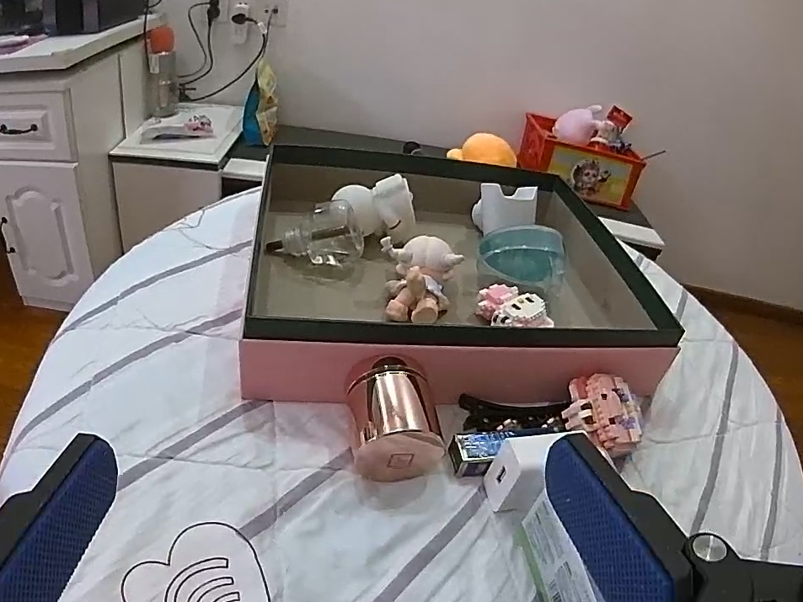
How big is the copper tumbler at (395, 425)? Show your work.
Real size ≈ 6.3 cm
Edge pixels: (388, 358), (402, 479)
Size in the image = √((402 − 388)² + (479 − 358)²) = 122 px
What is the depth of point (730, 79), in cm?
120.7
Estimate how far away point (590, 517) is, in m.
0.083
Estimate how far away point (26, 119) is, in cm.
98.8
